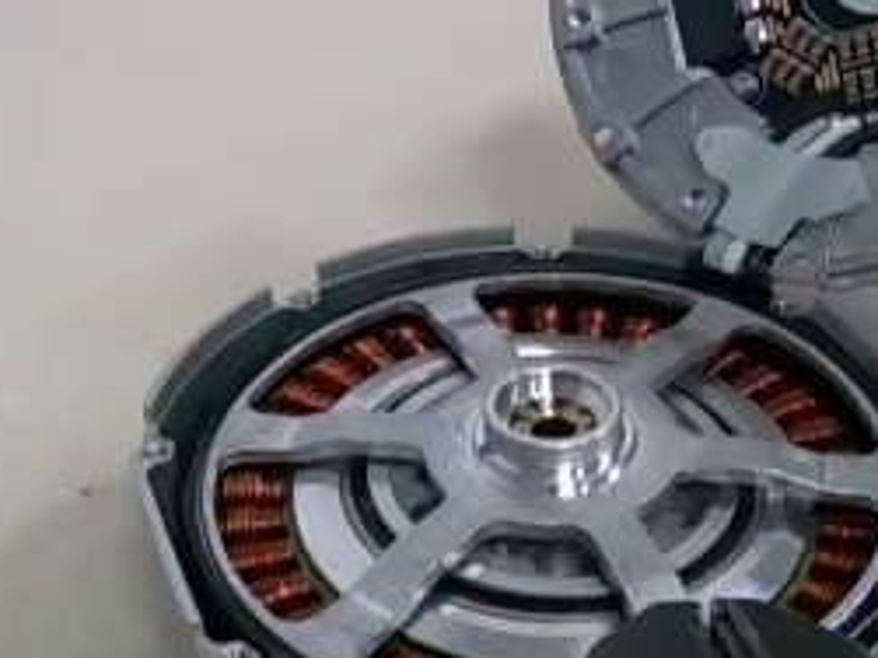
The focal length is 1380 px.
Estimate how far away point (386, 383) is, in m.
0.16
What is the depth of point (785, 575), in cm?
14.8
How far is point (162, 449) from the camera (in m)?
0.15
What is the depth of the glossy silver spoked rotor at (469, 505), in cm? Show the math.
Physical size ≈ 7.5 cm
Opposite edges: (232, 579), (854, 386)
Size in pixels = √((854 - 232)² + (579 - 386)²) = 651 px
Depth = focal length · physical size / size in pixels = 1380 · 7.5 / 651 = 15.9 cm
